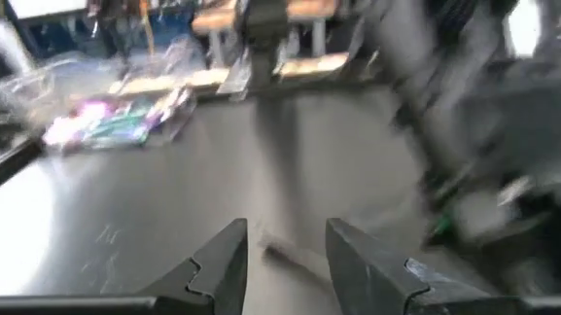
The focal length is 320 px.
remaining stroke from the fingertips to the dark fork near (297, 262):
106 millimeters.
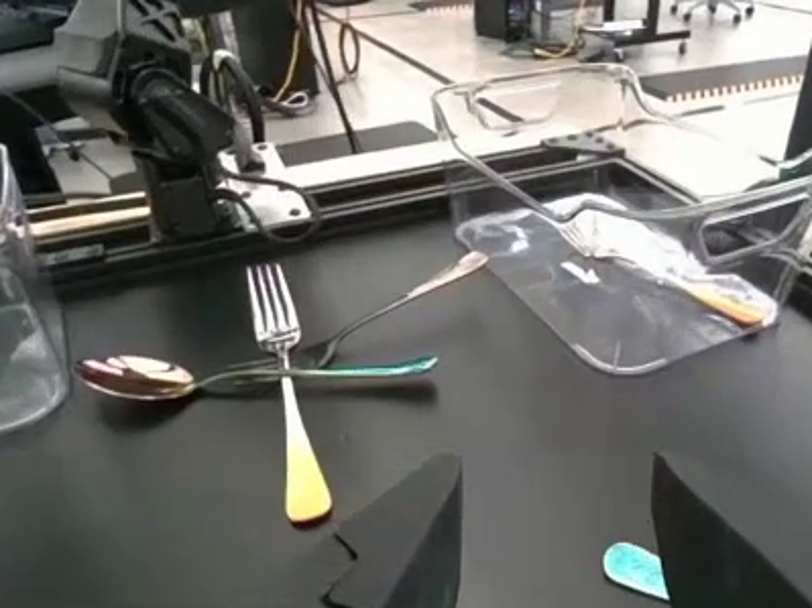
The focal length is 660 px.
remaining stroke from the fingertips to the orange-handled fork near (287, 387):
257 millimeters.
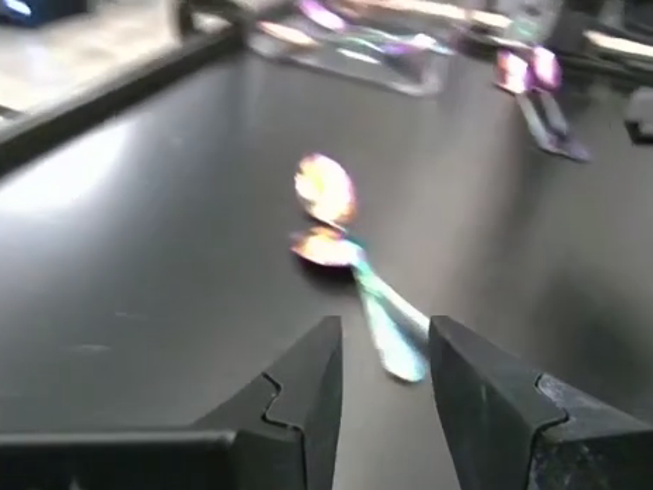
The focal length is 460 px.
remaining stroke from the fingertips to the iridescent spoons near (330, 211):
196 millimeters.
